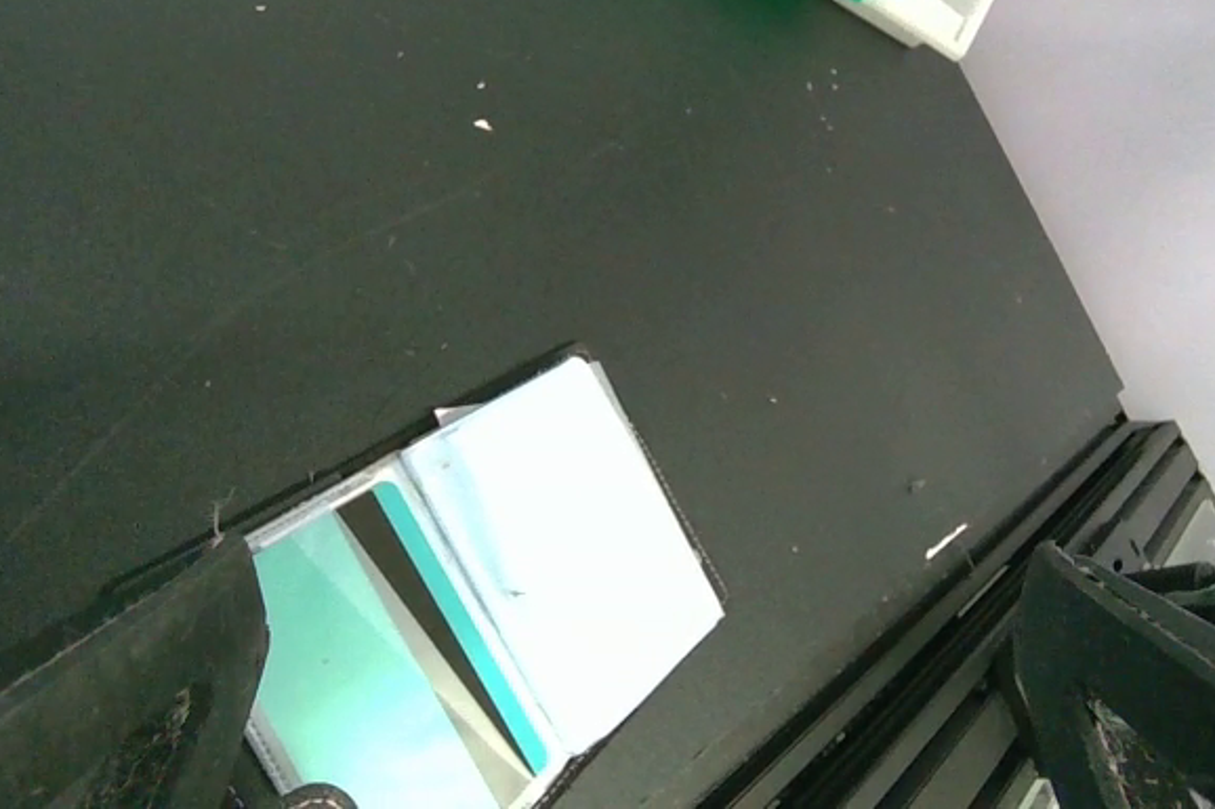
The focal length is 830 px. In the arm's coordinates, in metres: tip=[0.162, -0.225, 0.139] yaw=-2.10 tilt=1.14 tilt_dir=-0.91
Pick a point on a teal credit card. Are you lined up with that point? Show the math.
Teal credit card: at (328, 652)
Where the gripper would land if it went straight down: (275, 695)
Error right in the picture ≈ 0.010 m
Error up in the picture ≈ 0.011 m
Picture right, in the arm's axes = (cos(yaw), sin(yaw)) = (cos(-2.10), sin(-2.10)) = (-0.505, -0.863)
Picture up, in the arm's axes = (-sin(yaw), cos(yaw)) = (0.863, -0.505)
Move = error right · picture right + error up · picture up = 0.010 · (-0.505, -0.863) + 0.011 · (0.863, -0.505) = (0.004, -0.014) m
New position = tip + move = (0.162, -0.225) + (0.004, -0.014) = (0.166, -0.239) m
Length of the move = √(0.004² + (-0.014)²) = 0.015 m
Lined up (within 0.02 m)? 0.015 < 0.02, so yes
